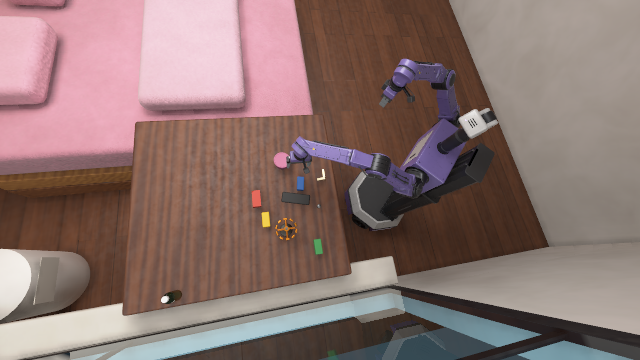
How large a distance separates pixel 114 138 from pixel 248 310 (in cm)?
127.0

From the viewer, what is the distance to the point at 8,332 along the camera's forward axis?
110.8 centimetres

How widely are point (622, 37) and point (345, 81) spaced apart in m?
2.123

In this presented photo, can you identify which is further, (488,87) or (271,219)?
(488,87)

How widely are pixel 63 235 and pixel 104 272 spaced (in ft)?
1.340

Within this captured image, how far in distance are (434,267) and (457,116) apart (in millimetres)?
1418

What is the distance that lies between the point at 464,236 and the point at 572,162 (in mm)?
1127

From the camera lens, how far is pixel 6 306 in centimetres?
123.1

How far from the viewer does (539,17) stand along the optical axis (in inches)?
91.57

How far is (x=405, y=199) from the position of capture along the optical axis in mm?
1631

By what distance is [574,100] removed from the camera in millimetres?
2127

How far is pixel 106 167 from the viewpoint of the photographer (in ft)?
5.370

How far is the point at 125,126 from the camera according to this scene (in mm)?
1493

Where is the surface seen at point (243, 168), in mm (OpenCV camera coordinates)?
(-437, -66, 1405)

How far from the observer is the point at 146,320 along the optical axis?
3.964 ft

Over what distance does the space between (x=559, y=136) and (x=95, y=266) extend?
395.8 centimetres

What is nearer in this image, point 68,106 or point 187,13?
point 68,106

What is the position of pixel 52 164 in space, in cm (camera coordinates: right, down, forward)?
(-159.5, -9.2, 146.6)

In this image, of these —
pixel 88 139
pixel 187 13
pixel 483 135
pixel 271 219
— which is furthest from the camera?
pixel 483 135

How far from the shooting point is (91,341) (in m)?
1.148

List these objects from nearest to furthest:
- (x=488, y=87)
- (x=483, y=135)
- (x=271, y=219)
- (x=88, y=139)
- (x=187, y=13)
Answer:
(x=271, y=219), (x=88, y=139), (x=187, y=13), (x=483, y=135), (x=488, y=87)

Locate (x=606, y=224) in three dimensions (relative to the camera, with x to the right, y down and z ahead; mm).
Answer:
(2332, 362, 2000)

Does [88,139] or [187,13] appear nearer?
[88,139]
